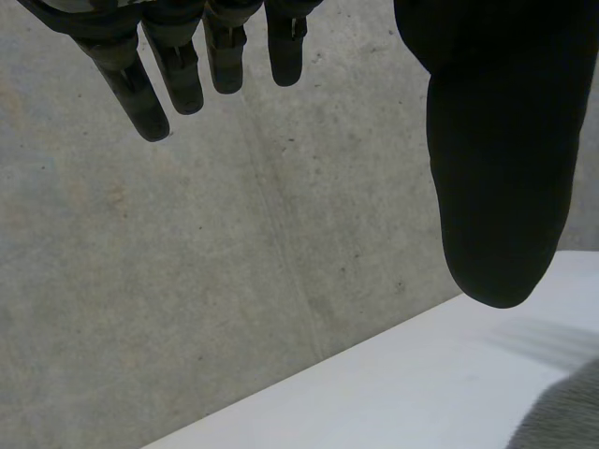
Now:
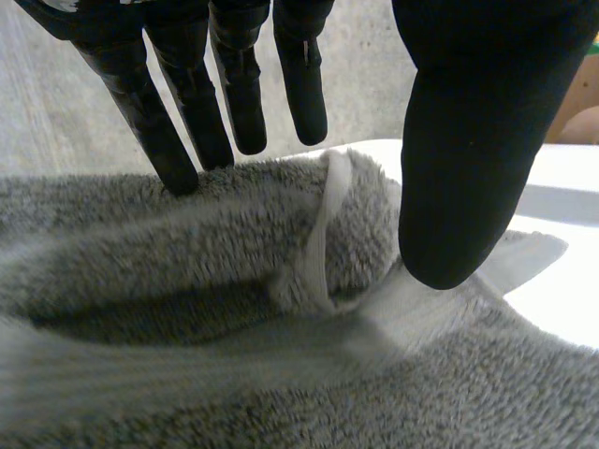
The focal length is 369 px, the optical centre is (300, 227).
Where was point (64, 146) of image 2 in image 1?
[318, 321]
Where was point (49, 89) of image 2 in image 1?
[308, 284]
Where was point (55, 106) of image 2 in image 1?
[312, 294]
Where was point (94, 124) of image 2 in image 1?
[335, 300]
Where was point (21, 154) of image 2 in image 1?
[295, 332]
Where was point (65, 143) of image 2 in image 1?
[318, 318]
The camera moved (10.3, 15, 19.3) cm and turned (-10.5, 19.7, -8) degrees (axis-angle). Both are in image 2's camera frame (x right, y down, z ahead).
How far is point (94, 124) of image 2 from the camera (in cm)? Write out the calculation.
Same point in image 1: (335, 300)
Lens distortion: small
Corrected for the turn = (335, 300) rotated by (10.5, -19.7, 8) degrees = (201, 227)
Disparity in x = 201 - 94 = 107 px
Pixels from centre = 201 - 300 = -99 px
Depth = (focal length * move right - pixels from centre * move ahead) / disparity = (369 * 10.3 - (-99) * 19.3) / 107 = (3800.7 - (-1910.7)) / 107 = 5711.4 / 107 = 53.4 cm
